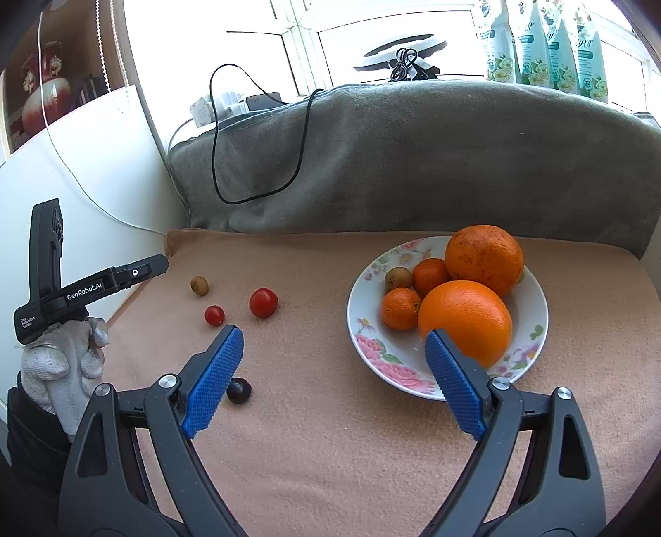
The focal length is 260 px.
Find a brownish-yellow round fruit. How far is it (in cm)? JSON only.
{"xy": [483, 254], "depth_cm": 16.5}
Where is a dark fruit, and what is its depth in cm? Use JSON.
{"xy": [239, 390], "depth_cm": 19.1}
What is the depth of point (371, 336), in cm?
19.9
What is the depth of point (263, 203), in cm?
36.6
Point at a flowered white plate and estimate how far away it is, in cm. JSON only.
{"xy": [393, 353], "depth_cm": 18.6}
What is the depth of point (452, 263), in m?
0.191
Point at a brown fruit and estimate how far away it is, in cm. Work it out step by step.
Pixel: (398, 276)
Opposite edges: (384, 281), (411, 275)
Size in pixels = √((411 - 384)² + (281 - 275)²) = 28 px
True size ≈ 2.6 cm
Distance from the camera = focal length × true size / size in pixels = 260 × 2.6 / 28 = 24.1 cm
